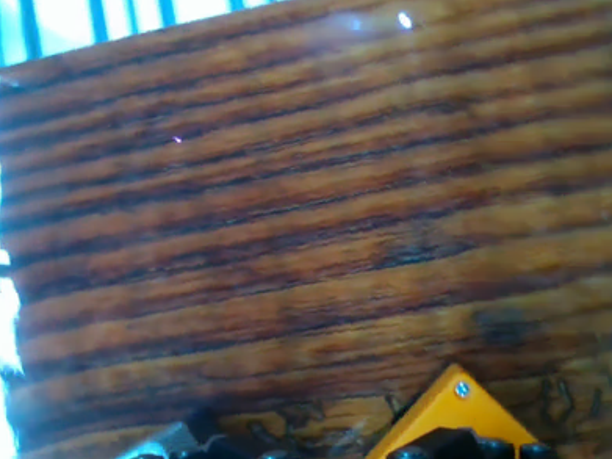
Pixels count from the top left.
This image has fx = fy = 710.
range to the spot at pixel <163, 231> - 38.5 cm
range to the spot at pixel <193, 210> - 38.6 cm
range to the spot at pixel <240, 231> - 38.6 cm
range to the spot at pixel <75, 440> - 37.8 cm
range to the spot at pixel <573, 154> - 39.2 cm
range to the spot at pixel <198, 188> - 38.7 cm
